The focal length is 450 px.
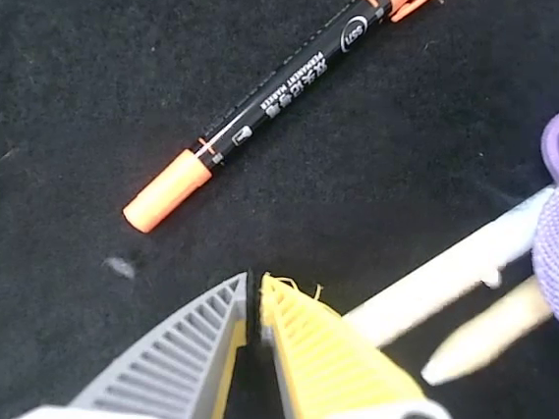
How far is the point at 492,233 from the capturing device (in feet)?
0.454

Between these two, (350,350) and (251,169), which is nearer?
(350,350)

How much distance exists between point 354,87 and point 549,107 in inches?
2.55

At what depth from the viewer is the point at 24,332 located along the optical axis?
0.428ft

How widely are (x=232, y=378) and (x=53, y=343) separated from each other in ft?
0.174

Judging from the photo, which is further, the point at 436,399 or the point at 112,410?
the point at 436,399

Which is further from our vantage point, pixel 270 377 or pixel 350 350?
pixel 270 377

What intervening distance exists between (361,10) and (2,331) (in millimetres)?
142

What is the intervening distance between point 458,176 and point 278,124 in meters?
0.060

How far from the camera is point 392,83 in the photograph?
0.144m

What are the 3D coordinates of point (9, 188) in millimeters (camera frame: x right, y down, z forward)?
(-80, -6, 133)

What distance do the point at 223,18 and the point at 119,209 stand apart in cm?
6.9

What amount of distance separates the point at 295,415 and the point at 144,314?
0.064 metres

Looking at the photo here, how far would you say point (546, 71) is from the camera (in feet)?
0.485

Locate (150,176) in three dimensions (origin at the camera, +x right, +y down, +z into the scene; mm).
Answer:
(-39, -10, 136)

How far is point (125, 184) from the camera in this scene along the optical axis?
0.135 m

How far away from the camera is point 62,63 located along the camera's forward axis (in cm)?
13.7

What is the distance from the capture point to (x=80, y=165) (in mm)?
134

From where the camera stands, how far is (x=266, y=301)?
0.117 metres

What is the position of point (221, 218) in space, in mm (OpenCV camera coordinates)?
(-18, 3, 137)

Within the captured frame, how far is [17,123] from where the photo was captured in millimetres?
134
